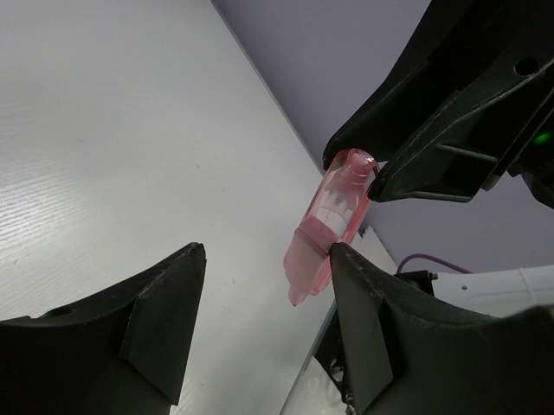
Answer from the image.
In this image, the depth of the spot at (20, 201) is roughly 0.26 metres.
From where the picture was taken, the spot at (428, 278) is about 0.45 metres away.
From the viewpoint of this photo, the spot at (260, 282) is 0.43 metres away.
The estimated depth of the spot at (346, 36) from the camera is 0.64 metres.
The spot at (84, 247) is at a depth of 0.29 metres.
